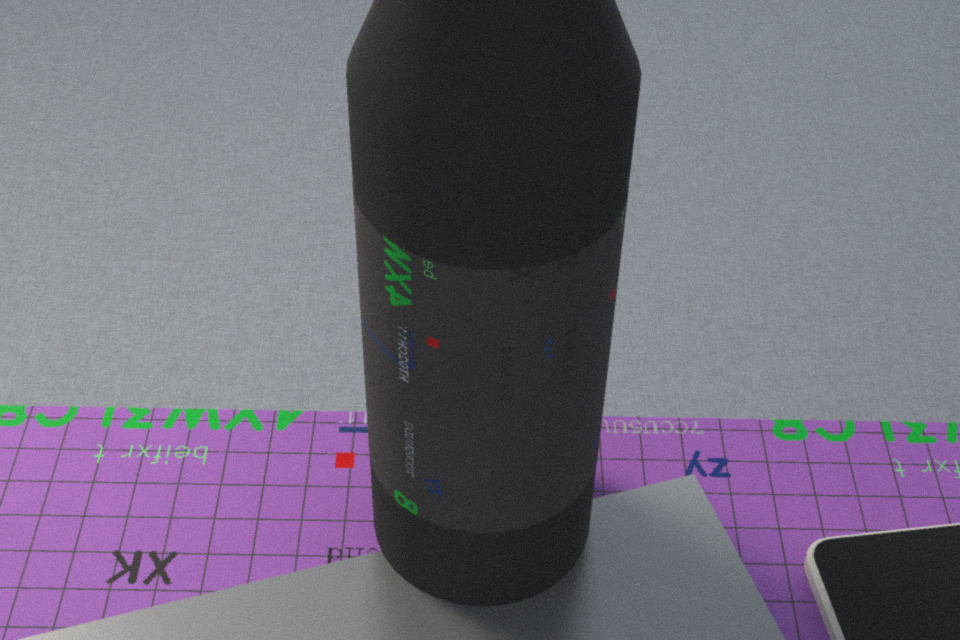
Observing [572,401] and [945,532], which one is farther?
[945,532]

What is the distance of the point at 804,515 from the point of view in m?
0.486

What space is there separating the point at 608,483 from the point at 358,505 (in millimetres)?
90

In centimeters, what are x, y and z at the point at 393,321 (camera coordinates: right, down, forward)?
(-2.4, 0.0, 37.9)

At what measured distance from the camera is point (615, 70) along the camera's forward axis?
0.336 m

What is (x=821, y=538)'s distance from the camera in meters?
0.479

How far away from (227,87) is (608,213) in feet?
6.642

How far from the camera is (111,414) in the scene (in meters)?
0.515

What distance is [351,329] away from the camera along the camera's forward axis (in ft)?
6.189

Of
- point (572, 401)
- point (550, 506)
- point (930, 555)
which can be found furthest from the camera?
point (930, 555)

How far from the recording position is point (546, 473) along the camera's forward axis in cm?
41.5

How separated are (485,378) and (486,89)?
0.091 metres

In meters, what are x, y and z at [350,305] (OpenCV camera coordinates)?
(-0.181, -0.020, 1.921)

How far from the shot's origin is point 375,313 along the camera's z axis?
1.268ft

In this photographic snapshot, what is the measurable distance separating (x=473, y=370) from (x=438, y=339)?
1.4cm

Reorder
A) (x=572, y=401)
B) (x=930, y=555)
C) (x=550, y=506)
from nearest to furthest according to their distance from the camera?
(x=572, y=401) < (x=550, y=506) < (x=930, y=555)

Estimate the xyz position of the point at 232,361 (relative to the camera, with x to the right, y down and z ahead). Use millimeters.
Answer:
(-331, 56, 1839)

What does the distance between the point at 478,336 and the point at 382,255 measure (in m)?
0.034

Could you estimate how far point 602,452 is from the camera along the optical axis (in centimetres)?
50.5

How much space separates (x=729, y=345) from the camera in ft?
6.153

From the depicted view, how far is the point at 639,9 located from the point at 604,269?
2.207 meters

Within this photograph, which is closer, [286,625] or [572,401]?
[572,401]

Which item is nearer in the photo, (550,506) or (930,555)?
(550,506)
